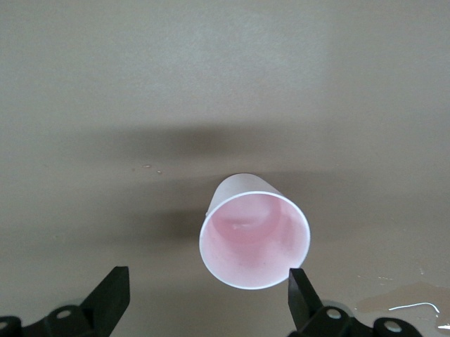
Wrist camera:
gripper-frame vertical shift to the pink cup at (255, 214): Up by 0.012 m
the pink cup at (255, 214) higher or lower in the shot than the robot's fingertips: Higher
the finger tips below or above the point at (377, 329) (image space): Above
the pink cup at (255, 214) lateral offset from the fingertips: Right by 0.037 m
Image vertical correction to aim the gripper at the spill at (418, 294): Down
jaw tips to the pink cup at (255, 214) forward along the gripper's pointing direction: 0.100 m
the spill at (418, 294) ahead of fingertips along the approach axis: 0.139 m
